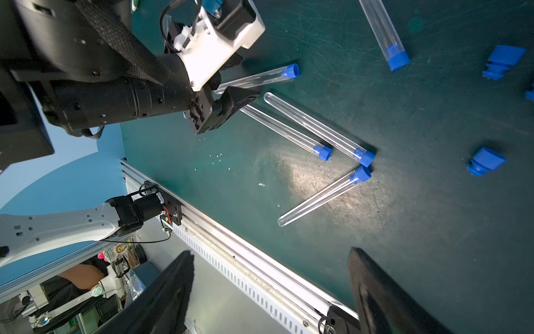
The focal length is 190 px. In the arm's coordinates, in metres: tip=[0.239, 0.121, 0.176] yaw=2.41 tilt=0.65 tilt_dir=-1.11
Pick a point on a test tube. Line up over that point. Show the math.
Test tube: pixel (342, 143)
Where the gripper would land: (347, 173)
Offset right in the picture: about -0.009 m
Offset up in the picture: about 0.035 m
Picture right, in the arm's axes = (cos(yaw), sin(yaw)) = (cos(2.41), sin(2.41)) = (-0.744, 0.668)
Picture up, in the arm's axes = (-sin(yaw), cos(yaw)) = (-0.668, -0.744)
Move = offset right * picture right + offset up * picture up = -0.009 * (-0.744, 0.668) + 0.035 * (-0.668, -0.744) = (-0.017, -0.032) m
New position = tip + move = (0.239, 0.121) + (-0.017, -0.032) = (0.222, 0.089) m
Length of the move = sqrt((-0.017)^2 + (-0.032)^2) = 0.036 m
Lined up before the move (within 0.02 m)? 0.036 >= 0.02, so no
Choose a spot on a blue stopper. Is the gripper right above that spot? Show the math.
Blue stopper: pixel (292, 71)
Where the gripper would land: (347, 173)
Offset right in the picture: about -0.073 m
Offset up in the picture: about 0.113 m
Picture right, in the arm's axes = (cos(yaw), sin(yaw)) = (cos(2.41), sin(2.41)) = (-0.744, 0.668)
Picture up, in the arm's axes = (-sin(yaw), cos(yaw)) = (-0.668, -0.744)
Move = offset right * picture right + offset up * picture up = -0.073 * (-0.744, 0.668) + 0.113 * (-0.668, -0.744) = (-0.021, -0.133) m
New position = tip + move = (0.239, 0.121) + (-0.021, -0.133) = (0.218, -0.012) m
Length of the move = sqrt((-0.021)^2 + (-0.133)^2) = 0.135 m
Lined up (within 0.02 m)? 0.135 >= 0.02, so no
